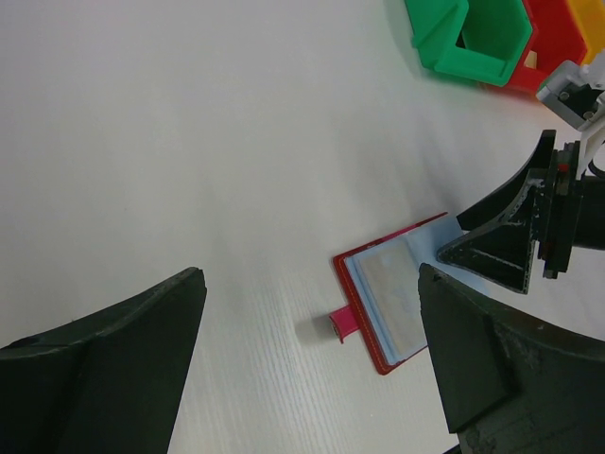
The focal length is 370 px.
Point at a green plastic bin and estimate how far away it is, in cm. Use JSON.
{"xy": [474, 40], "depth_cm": 50.6}
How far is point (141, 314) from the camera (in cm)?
9.5
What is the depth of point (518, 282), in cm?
30.3
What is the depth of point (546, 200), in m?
0.253
